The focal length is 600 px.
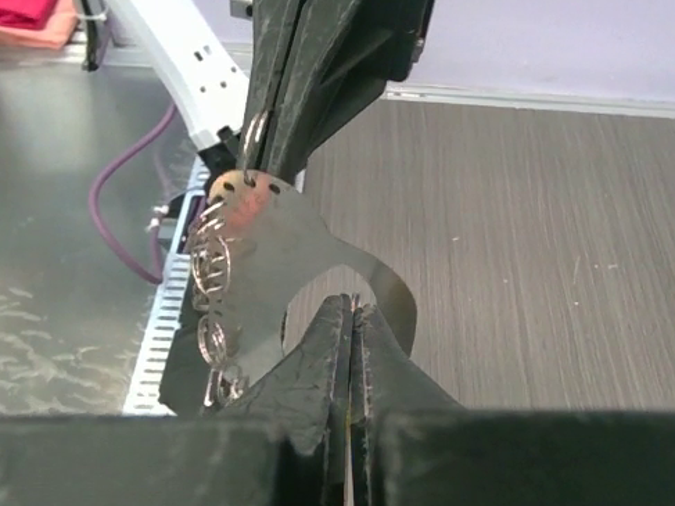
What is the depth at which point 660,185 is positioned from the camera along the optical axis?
0.687 m

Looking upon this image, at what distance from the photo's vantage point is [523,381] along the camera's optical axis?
1.780 feet

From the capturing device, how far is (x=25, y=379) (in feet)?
1.770

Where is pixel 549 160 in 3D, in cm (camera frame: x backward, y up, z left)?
(-70.7, 11.2, -25.5)

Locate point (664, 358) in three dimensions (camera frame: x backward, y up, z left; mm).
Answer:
(-556, -100, -311)

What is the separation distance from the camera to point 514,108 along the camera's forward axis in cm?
76.1

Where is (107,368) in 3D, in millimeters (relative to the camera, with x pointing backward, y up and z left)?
(-546, -103, 205)

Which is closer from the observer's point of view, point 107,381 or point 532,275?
point 107,381

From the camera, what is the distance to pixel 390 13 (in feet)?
0.687

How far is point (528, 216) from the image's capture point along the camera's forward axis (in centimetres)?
65.6

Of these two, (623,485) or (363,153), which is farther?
(363,153)

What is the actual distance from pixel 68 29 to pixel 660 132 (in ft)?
2.576

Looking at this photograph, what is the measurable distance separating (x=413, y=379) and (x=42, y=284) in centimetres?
58.5

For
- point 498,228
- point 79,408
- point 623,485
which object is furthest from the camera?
point 498,228

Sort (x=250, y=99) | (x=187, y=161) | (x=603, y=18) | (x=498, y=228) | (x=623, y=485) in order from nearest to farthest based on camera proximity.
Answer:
(x=623, y=485)
(x=250, y=99)
(x=498, y=228)
(x=187, y=161)
(x=603, y=18)

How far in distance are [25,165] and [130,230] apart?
0.166m

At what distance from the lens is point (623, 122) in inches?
29.50

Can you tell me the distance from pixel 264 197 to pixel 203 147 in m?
0.352

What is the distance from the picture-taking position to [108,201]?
26.02 inches

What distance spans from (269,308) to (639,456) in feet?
0.522

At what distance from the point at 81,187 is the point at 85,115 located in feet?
0.396

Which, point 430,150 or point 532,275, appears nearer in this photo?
point 532,275

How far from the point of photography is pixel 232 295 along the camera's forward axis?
0.188m
